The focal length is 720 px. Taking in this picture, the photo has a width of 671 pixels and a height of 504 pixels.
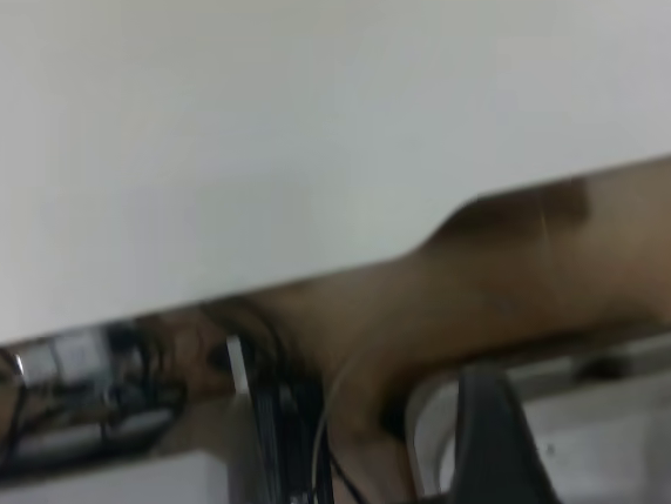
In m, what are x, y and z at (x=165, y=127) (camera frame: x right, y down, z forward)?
(-0.098, -0.072, 0.419)

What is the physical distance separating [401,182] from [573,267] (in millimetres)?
804

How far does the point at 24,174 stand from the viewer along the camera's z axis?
1.368 ft

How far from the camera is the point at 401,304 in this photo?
1.11 meters

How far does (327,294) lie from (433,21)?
712 mm

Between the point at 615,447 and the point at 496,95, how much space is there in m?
0.55

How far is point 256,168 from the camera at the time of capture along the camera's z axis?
0.42 metres

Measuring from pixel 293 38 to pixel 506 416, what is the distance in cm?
35.4

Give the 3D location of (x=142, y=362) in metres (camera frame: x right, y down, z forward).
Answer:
(-0.286, 0.164, 1.080)

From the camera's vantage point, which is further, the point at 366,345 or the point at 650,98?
the point at 366,345

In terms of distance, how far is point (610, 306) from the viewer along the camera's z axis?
115.1 cm

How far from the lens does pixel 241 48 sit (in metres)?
0.42

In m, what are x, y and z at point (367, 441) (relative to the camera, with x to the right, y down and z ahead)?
(0.050, 0.295, 1.122)

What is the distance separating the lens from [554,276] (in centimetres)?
114.2

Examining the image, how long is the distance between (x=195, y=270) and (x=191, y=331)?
0.70 metres

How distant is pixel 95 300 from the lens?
1.370 feet

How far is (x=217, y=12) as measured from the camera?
41.9cm

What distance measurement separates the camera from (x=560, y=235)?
114.7cm

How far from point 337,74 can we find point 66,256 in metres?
0.19

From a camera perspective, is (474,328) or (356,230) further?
(474,328)

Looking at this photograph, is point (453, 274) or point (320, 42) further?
point (453, 274)
